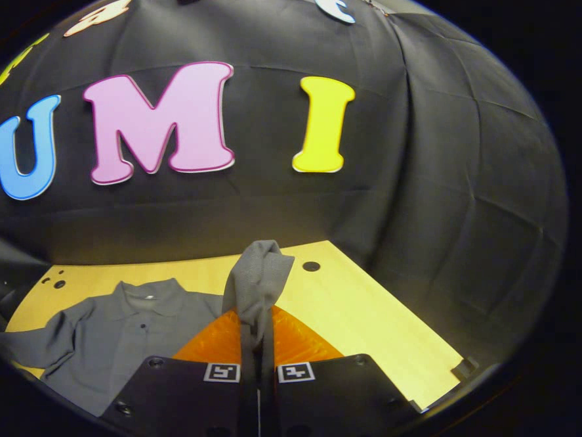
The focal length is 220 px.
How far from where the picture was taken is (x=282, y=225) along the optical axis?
634mm

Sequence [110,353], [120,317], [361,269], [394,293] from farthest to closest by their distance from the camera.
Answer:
[394,293], [361,269], [120,317], [110,353]

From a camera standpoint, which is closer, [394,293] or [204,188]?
[204,188]

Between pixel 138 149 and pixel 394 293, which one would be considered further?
pixel 394 293

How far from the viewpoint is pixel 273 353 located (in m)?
0.072

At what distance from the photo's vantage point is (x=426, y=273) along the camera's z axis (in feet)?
1.954

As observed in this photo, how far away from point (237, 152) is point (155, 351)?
51.5 cm

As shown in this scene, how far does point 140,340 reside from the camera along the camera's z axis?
0.894 feet

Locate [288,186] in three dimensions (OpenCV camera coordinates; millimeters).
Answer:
(-5, -96, 560)

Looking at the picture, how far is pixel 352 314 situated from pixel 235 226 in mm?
402

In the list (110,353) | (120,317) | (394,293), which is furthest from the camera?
(394,293)

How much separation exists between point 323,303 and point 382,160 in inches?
20.88

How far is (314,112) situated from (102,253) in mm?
769

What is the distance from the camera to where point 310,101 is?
449 mm

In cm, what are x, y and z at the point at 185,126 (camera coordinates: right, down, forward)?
(-21.4, -22.4, 36.4)

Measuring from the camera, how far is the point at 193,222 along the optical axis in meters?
0.511

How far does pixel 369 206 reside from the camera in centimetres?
70.5

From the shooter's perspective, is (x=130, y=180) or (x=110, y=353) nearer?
(x=110, y=353)

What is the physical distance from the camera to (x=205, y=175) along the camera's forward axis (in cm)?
44.9

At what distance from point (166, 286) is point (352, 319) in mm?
453

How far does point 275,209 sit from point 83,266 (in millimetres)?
718

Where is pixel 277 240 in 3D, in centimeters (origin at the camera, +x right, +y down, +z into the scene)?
(-4.0, 7.8, 66.5)

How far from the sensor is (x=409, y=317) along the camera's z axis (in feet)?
1.251
